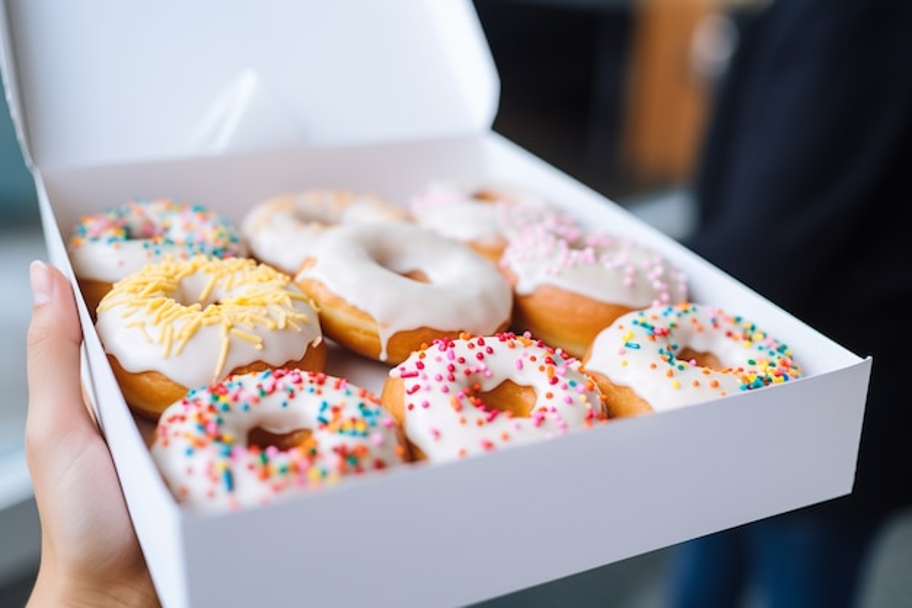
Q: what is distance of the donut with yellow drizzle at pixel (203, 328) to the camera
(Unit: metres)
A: Looking through the camera, the donut with yellow drizzle at pixel (203, 328) is about 0.568 m away.
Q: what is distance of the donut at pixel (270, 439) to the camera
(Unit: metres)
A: Looking through the camera, the donut at pixel (270, 439) is about 0.539 m away.
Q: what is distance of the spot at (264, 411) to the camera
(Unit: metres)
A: Looking through the camera, the spot at (264, 411) is about 0.530 m away.
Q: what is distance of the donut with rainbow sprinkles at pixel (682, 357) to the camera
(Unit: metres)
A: Looking through the camera, the donut with rainbow sprinkles at pixel (682, 357) is about 0.610 m away.
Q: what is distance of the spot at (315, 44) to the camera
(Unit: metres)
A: Looking through the camera, the spot at (315, 44) is about 0.764 m away.
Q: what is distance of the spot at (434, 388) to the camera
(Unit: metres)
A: Looking through the camera, the spot at (434, 388) is about 0.543 m away.
